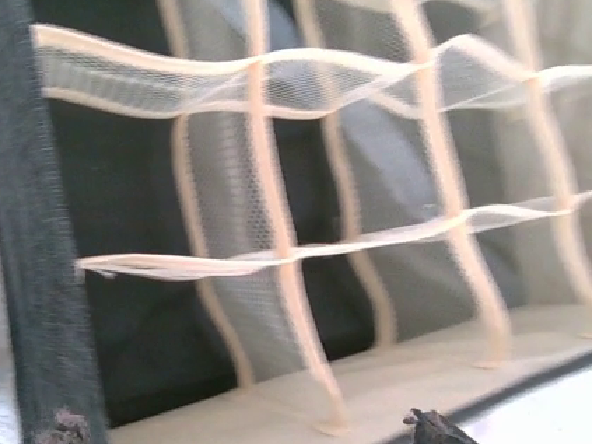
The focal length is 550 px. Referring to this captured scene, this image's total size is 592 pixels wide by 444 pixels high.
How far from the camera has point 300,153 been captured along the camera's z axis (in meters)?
0.284

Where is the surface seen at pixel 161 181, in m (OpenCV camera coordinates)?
(-0.059, -0.018, 0.236)

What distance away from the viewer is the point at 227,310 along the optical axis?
0.772ft

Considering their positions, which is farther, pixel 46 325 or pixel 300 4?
pixel 300 4

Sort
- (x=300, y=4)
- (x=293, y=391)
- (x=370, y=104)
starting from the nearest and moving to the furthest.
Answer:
(x=293, y=391) → (x=300, y=4) → (x=370, y=104)

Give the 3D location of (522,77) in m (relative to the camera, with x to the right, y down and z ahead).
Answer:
(0.104, -0.066, 0.267)

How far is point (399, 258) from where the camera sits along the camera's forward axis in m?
0.305

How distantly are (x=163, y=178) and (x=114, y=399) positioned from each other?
0.311ft

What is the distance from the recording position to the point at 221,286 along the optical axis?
0.234 m

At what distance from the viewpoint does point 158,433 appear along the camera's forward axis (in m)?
0.191

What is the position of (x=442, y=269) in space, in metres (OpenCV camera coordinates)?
(0.080, 0.027, 0.310)

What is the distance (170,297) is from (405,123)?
16.8cm

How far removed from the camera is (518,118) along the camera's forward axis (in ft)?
1.148

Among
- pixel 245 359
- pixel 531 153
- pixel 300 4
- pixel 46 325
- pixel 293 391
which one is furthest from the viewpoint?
pixel 531 153

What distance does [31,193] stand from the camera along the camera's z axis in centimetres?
12.6

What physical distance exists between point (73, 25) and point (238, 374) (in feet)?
0.536

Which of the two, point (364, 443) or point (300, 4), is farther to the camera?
point (300, 4)

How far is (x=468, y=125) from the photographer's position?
0.347 m

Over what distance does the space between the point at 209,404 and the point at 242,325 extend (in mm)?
35

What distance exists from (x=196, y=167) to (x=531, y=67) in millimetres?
164

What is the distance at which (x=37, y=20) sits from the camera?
214 mm

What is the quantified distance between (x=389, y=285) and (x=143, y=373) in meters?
0.145

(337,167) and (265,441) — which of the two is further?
(337,167)
